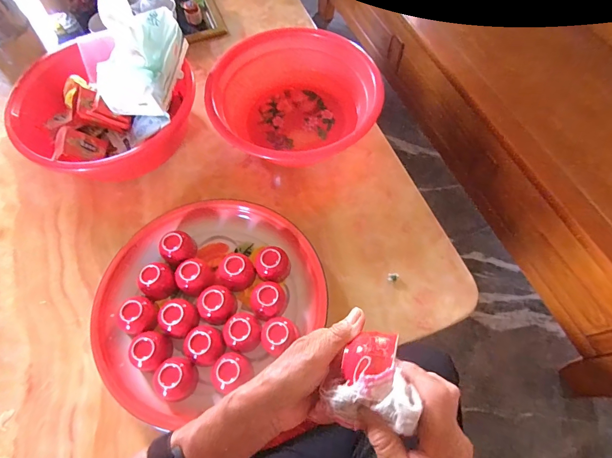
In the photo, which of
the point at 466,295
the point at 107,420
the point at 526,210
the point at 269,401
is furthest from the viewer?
the point at 526,210

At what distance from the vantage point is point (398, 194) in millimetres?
650

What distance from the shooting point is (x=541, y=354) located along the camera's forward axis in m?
1.064

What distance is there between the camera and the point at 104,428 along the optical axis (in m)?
0.495

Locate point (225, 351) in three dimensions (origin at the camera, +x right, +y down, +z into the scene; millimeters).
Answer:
(-118, 178, 528)

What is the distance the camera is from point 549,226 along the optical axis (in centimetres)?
90.8

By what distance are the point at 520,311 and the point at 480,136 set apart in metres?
0.561

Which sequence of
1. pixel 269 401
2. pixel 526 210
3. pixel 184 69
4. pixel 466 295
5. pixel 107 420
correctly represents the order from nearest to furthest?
1. pixel 269 401
2. pixel 107 420
3. pixel 466 295
4. pixel 184 69
5. pixel 526 210

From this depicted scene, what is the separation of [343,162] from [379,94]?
0.134 meters

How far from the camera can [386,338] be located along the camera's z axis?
11.35 inches

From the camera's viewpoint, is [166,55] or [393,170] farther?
[393,170]

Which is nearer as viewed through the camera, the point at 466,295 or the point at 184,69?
the point at 466,295

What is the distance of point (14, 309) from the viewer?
22.18 inches

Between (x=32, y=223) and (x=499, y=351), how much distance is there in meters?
1.213

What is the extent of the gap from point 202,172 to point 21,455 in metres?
0.486

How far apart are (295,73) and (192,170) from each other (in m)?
0.299

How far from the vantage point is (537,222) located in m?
0.943

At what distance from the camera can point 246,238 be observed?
613mm

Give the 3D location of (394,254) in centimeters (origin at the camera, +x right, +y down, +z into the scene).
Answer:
(14.5, 4.1, 59.8)

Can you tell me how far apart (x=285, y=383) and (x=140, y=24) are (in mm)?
590

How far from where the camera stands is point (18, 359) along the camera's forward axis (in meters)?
0.534

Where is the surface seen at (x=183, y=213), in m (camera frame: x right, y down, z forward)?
(-0.203, -0.026, 0.603)

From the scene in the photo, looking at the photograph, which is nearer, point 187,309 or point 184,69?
point 187,309
